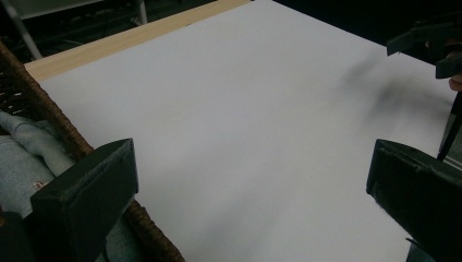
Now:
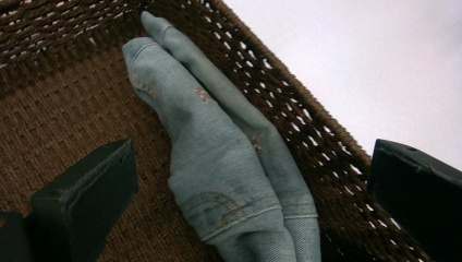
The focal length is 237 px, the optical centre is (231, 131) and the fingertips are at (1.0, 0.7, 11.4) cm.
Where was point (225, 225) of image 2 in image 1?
out of view
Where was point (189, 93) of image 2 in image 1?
[25, 187]
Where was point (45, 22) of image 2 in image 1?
out of view
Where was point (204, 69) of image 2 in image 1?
[52, 159]
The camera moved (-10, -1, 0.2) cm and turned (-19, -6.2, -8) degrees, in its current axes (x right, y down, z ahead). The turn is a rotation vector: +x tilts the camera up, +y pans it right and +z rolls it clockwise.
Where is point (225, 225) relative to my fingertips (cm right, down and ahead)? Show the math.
In image 1: out of view, so can't triangulate
Estimated depth: about 15.9 cm
Right of the camera = (x - centre x) * depth / focal length = (225 - 231) * 15.9 / 237 = -0.4 cm
Down from the camera = (y - centre y) * depth / focal length = (225 - 131) * 15.9 / 237 = 6.3 cm
From the fingertips = (right, down, depth) - fingertips = (-0.4, 6.3, 15.9) - (1.0, 0.7, 11.4) = (-1.4, 5.6, 4.5) cm
Is that point where the fingertips would close? no
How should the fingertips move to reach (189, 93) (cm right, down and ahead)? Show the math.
In image 1: (25, 187)
Lens distortion: small
Without the rotation = (25, 187) rotated by (19, 6.2, 8) degrees = (67, 81)
Shift in x = 67 - 189 = -122 px
Pixels from centre = 67 - 231 = -164 px
Depth = (focal length * move right - pixels from centre * move ahead) / shift = (237 * (-10) - (-164) * 0.2) / (-122) = (-2370 - (-32.8)) / (-122) = -2337.2 / (-122) = 19.2 cm
Right of the camera = (x - centre x) * depth / focal length = (189 - 231) * 19.2 / 237 = -3.4 cm
Down from the camera = (y - centre y) * depth / focal length = (93 - 131) * 19.2 / 237 = -3.1 cm
From the fingertips = (right, down, depth) - fingertips = (-3.4, -3.1, 19.2) - (1.0, 0.7, 11.4) = (-4.4, -3.8, 7.8) cm
Is that point where the fingertips would close? no
